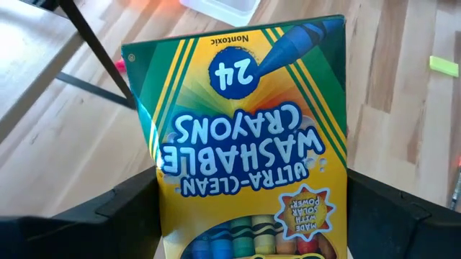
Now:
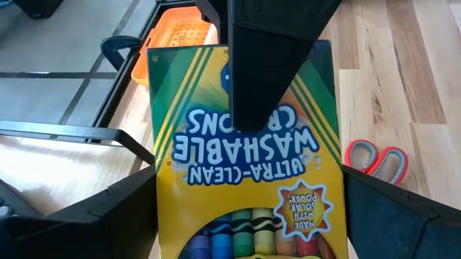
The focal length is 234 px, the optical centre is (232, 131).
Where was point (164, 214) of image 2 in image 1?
moved
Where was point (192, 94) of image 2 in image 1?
moved
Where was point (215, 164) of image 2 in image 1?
moved
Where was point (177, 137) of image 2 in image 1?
moved
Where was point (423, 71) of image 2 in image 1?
[391, 62]
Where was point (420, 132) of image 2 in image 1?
[366, 114]
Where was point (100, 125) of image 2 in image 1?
[42, 2]
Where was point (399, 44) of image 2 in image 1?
[382, 30]
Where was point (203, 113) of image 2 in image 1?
moved
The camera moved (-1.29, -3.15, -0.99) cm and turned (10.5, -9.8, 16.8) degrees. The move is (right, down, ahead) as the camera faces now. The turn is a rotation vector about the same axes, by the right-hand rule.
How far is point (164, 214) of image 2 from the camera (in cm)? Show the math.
Same point in image 1: it moved, so can't triangulate
Depth ≈ 8.4 cm
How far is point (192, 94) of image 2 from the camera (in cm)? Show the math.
Same point in image 1: it moved, so can't triangulate
Depth ≈ 8.6 cm
